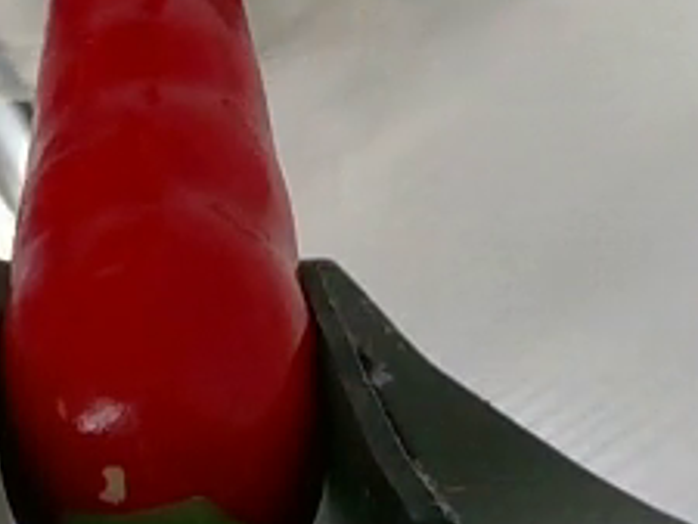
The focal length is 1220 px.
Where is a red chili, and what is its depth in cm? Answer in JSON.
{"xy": [162, 345], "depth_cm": 11.0}
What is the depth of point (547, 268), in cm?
35.8
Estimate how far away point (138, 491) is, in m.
0.106
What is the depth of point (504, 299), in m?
0.358
